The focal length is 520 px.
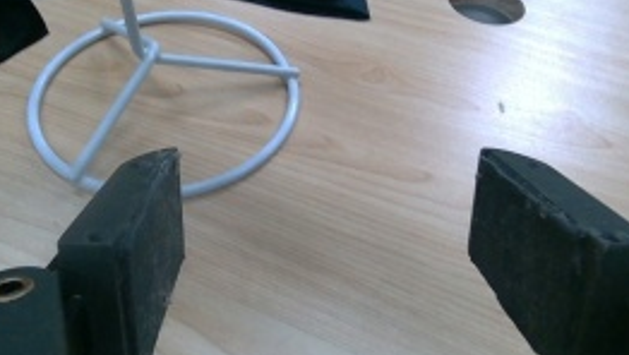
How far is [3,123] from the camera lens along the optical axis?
24.7cm

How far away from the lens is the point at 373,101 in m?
0.27

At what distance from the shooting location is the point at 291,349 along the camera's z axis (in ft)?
0.63

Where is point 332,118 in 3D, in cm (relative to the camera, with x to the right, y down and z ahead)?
(0.9, -3.0, 26.4)

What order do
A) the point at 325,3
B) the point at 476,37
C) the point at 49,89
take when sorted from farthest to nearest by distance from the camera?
the point at 476,37 → the point at 49,89 → the point at 325,3

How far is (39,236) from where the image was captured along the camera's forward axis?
0.689ft

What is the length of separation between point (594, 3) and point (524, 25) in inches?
2.44

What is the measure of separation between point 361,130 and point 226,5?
12.8 centimetres

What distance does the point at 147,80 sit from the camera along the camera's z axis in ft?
0.90

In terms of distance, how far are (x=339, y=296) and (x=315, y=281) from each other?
11 millimetres

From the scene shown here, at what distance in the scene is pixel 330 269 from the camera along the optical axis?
0.21 meters

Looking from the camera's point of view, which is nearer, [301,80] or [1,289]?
[1,289]

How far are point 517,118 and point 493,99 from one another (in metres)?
0.02

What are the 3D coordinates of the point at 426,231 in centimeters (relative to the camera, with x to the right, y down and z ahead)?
(4.7, 2.3, 22.7)

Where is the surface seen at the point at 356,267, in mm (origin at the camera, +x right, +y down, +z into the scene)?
(17, 36, 214)

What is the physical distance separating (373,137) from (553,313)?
0.605 feet

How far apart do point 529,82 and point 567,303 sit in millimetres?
245

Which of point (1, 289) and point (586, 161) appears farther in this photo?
point (586, 161)

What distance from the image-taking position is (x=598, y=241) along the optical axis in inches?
2.76

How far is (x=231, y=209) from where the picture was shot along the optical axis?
22.6cm

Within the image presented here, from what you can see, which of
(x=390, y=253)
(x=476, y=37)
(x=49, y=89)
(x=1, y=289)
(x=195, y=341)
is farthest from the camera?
(x=476, y=37)

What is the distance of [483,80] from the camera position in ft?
0.96
